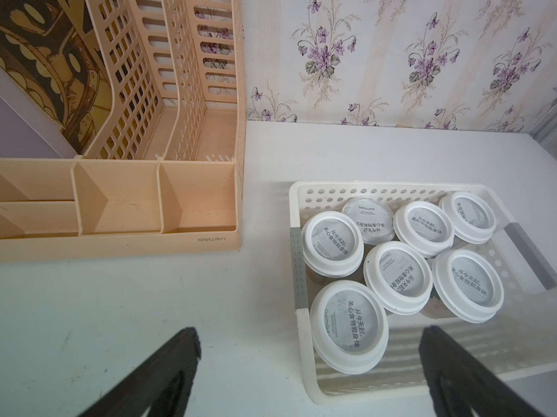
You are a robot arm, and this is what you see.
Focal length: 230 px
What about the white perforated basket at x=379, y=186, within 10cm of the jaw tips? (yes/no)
no

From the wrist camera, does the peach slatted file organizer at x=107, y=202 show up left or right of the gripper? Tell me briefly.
To reach the peach slatted file organizer at x=107, y=202, the hand has to go left.

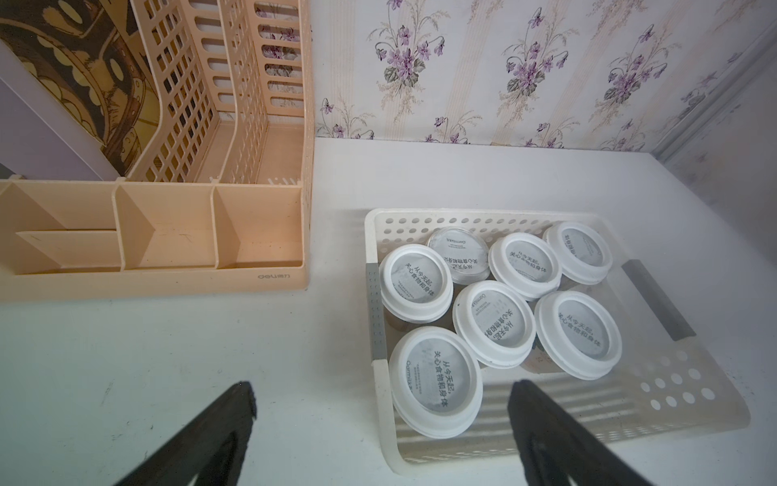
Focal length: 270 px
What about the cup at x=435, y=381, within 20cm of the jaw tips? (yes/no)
yes

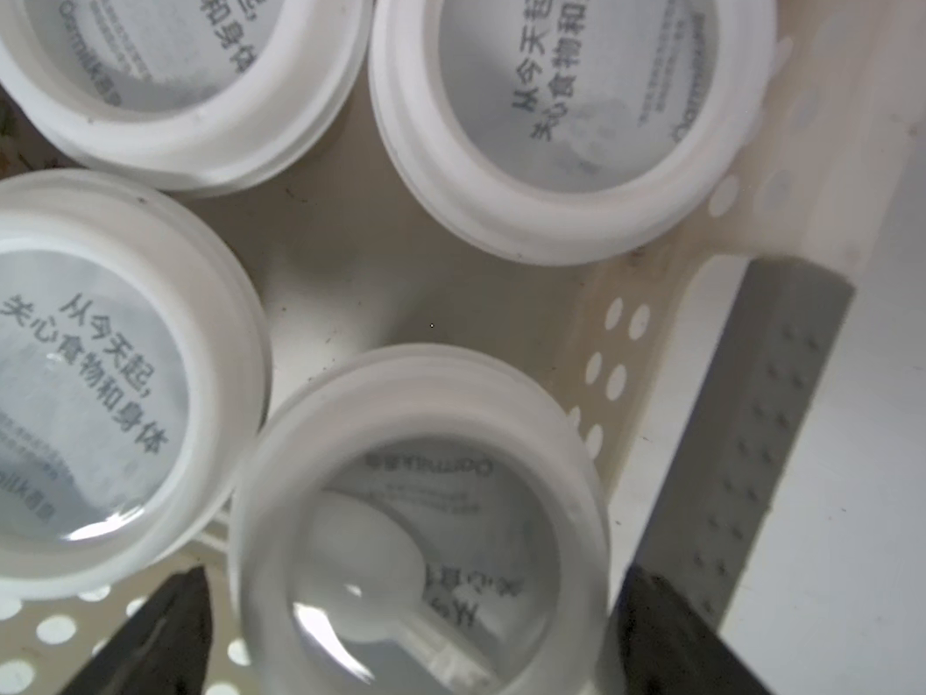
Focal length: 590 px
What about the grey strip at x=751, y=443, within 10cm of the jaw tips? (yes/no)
yes

